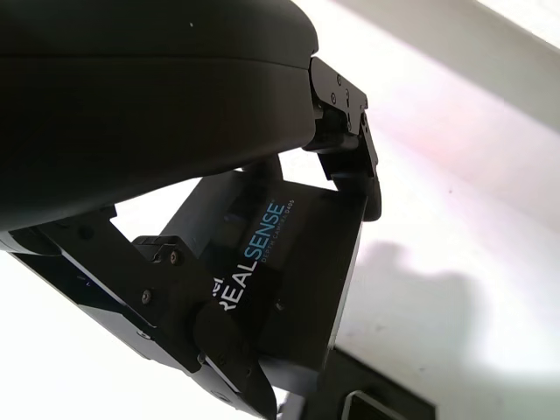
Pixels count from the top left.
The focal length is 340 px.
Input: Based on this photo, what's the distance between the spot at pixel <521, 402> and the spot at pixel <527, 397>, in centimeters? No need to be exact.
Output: roughly 1 centimeter
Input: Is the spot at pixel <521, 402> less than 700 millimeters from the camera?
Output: Yes
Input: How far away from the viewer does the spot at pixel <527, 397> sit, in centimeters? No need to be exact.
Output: Approximately 33 centimeters.
